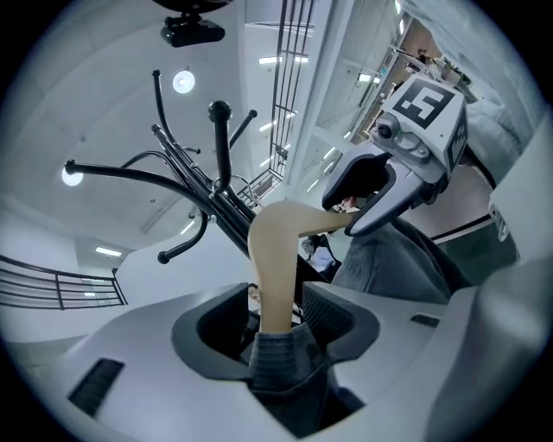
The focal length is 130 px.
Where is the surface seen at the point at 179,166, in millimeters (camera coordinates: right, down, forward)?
(-191, -107, 211)

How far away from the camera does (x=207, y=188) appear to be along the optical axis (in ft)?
0.62

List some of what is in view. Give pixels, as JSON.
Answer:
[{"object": "hanger", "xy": [276, 260]}]

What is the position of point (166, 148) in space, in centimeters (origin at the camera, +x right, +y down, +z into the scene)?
(-24.6, -16.0, 21.7)

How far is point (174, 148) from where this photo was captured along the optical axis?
0.711 ft

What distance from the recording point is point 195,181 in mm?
196

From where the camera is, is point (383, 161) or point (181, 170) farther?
point (181, 170)

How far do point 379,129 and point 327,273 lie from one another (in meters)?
1.81

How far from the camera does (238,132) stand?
0.25 m

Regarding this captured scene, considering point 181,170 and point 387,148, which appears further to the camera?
point 181,170

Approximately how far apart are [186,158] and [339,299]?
1.008ft

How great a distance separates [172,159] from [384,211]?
36.8 centimetres

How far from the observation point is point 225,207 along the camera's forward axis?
0.591 feet

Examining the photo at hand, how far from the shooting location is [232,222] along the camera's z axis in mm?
181

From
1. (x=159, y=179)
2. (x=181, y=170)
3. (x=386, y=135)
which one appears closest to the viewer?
(x=386, y=135)

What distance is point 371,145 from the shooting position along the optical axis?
0.446 feet

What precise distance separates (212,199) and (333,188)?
17.5 centimetres

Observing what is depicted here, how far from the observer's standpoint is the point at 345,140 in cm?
238.7
